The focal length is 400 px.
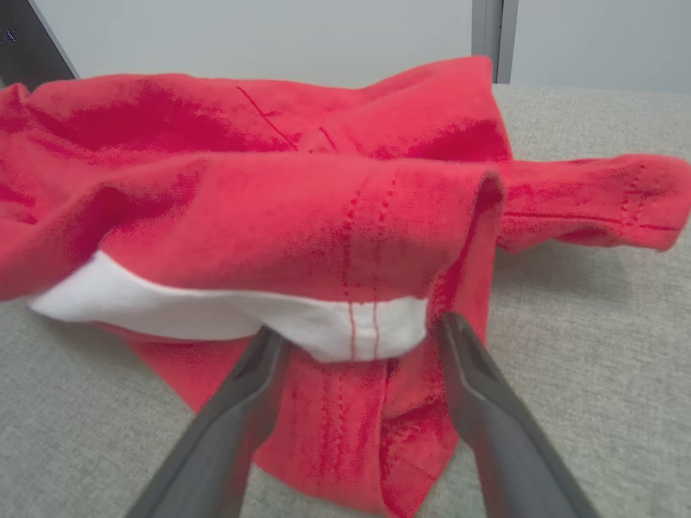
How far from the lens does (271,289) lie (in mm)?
88

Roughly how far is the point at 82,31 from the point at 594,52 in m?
1.017

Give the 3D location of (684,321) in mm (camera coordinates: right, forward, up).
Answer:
(106, 118, -19)

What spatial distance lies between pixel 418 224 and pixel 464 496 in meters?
0.071

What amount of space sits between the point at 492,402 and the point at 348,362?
0.037 metres

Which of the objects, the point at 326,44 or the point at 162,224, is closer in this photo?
the point at 162,224

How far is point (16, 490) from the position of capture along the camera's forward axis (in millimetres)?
124

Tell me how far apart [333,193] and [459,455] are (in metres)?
0.077

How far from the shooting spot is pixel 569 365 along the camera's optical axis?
0.114 m

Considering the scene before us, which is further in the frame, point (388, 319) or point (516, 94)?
point (516, 94)

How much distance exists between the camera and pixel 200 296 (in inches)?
3.68

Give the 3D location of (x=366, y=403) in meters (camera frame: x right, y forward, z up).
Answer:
(0.005, 0.099, -0.037)

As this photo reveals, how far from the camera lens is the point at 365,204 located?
0.252ft

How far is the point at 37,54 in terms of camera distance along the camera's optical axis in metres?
1.893

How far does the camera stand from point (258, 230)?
0.275ft

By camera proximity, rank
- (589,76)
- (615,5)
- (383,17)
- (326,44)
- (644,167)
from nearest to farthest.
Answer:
(644,167) → (615,5) → (589,76) → (383,17) → (326,44)

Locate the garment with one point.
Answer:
(244, 206)

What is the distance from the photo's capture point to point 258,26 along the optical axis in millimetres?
702
